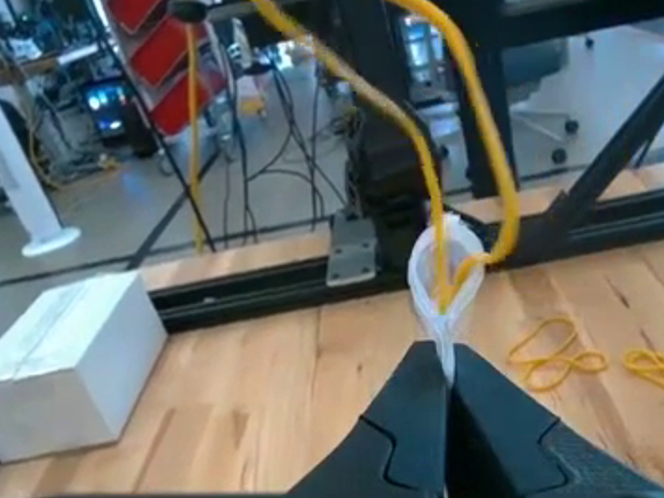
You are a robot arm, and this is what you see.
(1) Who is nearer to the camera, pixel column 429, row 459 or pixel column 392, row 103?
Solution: Pixel column 429, row 459
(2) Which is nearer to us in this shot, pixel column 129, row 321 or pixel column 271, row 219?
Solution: Pixel column 129, row 321
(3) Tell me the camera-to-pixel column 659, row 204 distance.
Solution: 0.584 meters
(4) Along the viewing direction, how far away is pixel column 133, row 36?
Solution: 3.648 meters
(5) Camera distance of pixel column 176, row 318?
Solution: 0.637 meters
